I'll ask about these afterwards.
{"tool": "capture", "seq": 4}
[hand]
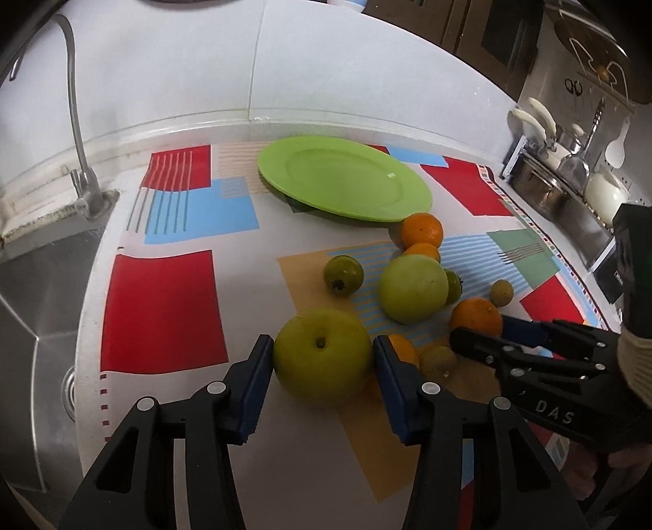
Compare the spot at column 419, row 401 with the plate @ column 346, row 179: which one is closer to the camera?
The spot at column 419, row 401 is closest.

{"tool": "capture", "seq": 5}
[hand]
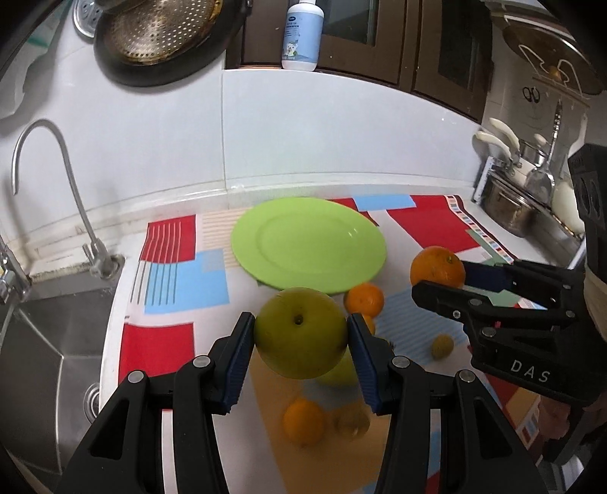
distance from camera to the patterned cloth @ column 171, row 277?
It's roughly 26.8 cm from the lens.

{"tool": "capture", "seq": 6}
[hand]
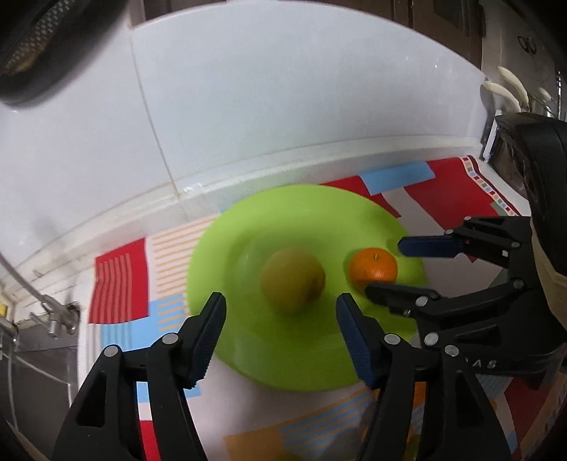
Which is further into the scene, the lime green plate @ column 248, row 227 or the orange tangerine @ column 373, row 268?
That would be the lime green plate.

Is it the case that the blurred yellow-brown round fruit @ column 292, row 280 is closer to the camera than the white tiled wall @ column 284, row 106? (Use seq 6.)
Yes.

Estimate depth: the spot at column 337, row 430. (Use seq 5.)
I'd say 15.4 cm.

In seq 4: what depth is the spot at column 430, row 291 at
14.4 cm from the camera.

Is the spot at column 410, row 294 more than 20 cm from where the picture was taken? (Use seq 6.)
No.

